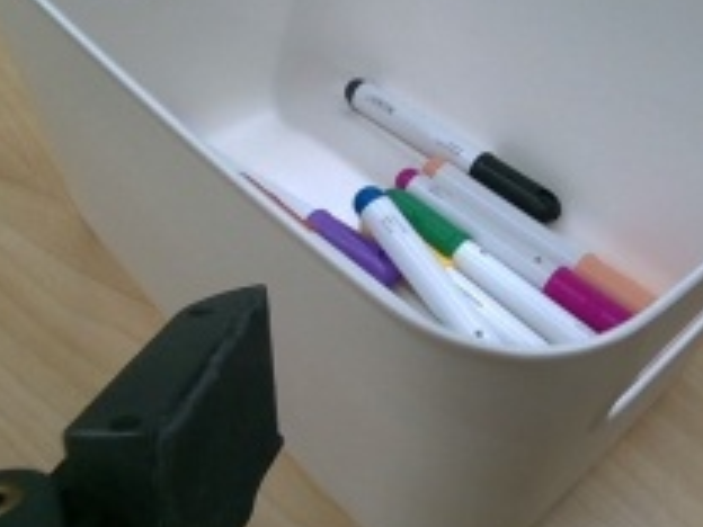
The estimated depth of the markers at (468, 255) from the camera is 31.4 cm.
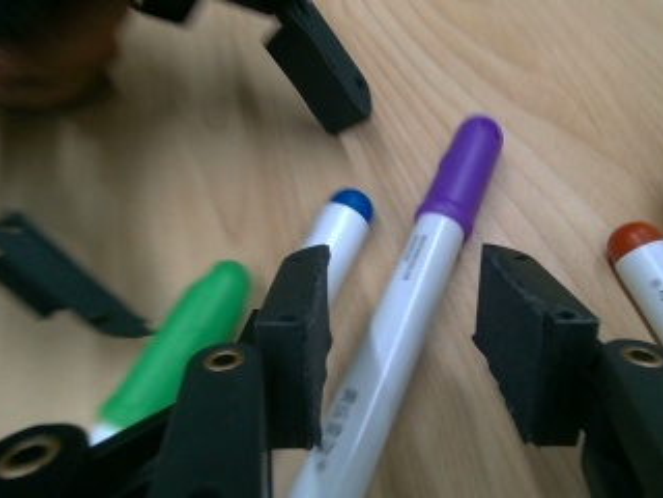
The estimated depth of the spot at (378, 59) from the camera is 18.5 cm.
